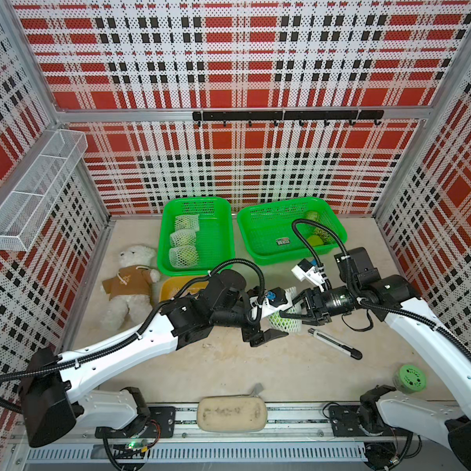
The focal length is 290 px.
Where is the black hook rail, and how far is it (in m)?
(275, 116), 0.900 m
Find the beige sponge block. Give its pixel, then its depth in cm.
(218, 413), 72.6 cm
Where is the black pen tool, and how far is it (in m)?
(353, 352), 0.860 m
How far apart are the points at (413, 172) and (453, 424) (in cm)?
86.4
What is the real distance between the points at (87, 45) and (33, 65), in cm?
16.4
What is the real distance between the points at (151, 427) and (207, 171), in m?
0.854
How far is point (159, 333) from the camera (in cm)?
49.5
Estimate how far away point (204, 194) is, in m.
1.221
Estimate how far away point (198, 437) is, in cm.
73.5
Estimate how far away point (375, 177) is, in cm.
113.5
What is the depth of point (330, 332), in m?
0.906
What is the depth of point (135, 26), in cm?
74.9
